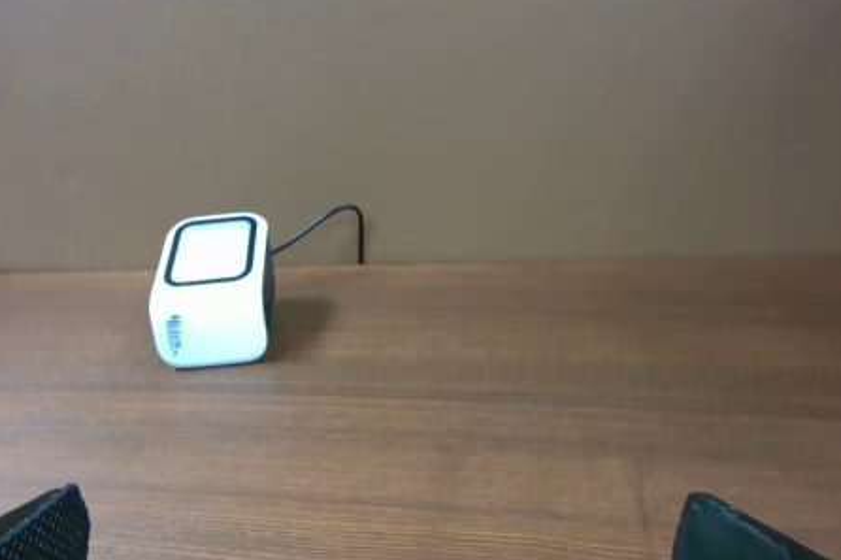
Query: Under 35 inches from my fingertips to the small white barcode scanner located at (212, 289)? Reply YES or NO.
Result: YES.
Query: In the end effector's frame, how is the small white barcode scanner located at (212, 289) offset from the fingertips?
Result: Left: 5.2 inches, down: 4.7 inches, forward: 14.1 inches.
